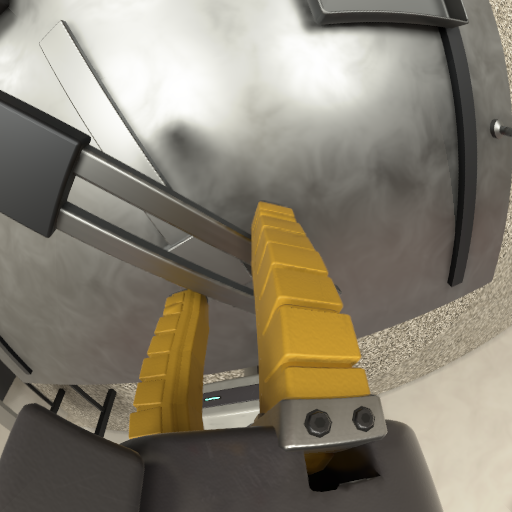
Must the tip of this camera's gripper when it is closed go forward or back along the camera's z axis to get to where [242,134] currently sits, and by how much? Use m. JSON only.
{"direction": "forward", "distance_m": 0.065}

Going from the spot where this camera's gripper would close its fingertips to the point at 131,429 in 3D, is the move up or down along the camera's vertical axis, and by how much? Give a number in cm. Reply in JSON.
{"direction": "down", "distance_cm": 4.6}

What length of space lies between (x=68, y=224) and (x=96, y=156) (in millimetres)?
36

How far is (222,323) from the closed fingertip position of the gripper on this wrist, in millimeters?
189

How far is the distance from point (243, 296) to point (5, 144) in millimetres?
144

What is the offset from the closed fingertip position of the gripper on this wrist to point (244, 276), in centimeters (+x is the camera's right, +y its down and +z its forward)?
(-0.9, 0.4, 11.9)

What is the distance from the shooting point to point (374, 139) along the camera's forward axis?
21.0 centimetres

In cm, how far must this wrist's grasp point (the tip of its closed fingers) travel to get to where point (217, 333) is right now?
20.5

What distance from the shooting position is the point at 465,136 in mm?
192

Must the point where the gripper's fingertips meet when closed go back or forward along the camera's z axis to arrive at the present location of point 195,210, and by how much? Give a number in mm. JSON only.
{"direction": "back", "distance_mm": 32}

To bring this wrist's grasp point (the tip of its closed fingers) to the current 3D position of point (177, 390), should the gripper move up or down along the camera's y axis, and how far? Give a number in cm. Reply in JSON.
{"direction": "down", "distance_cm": 3.4}

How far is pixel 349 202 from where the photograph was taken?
242mm

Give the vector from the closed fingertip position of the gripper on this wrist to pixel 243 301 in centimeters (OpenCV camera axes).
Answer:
(-0.5, 1.0, 0.7)

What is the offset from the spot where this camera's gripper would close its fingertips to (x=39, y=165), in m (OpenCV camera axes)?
(-0.084, -0.053, -0.069)

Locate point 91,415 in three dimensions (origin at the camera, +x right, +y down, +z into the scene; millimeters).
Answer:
(-2012, 1951, 2226)

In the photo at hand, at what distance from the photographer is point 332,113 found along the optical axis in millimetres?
198

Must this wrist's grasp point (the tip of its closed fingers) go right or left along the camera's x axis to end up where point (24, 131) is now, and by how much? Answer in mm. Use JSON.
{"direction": "left", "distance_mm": 87}

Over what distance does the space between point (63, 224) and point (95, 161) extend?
0.04 meters

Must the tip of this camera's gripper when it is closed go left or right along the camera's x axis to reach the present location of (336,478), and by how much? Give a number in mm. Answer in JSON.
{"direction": "right", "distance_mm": 19}

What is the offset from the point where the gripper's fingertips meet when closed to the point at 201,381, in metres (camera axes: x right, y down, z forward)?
(-0.021, 0.037, -0.042)
